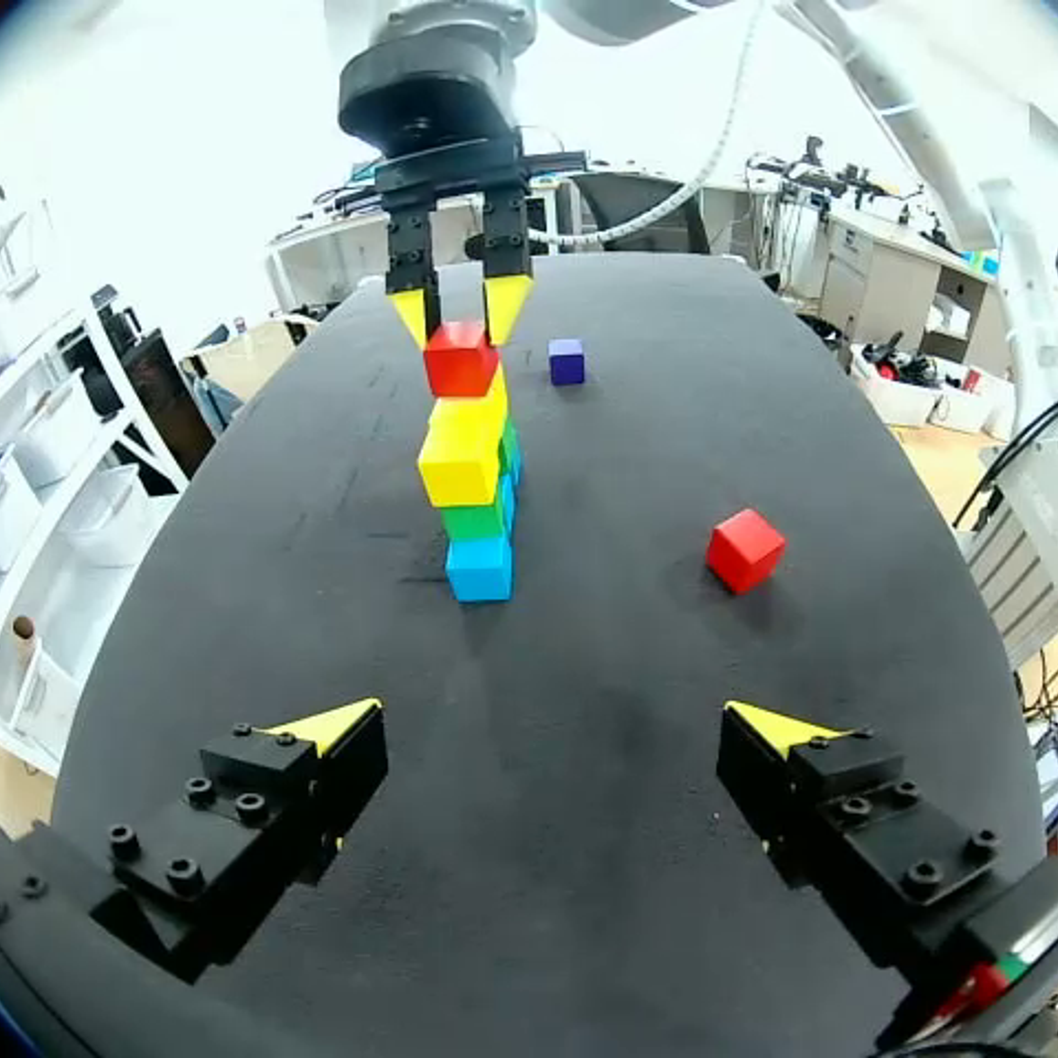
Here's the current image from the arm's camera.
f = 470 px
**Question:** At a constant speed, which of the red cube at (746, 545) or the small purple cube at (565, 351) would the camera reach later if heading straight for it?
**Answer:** the small purple cube

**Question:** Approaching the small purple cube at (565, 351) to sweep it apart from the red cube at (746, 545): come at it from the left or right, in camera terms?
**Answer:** right

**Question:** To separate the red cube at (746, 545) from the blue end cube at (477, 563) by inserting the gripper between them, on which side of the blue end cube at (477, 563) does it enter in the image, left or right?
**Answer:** right

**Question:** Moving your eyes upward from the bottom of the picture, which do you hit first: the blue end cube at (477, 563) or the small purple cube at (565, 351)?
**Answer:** the blue end cube

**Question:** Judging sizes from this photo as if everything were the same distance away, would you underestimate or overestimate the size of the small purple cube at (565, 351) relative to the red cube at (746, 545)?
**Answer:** underestimate

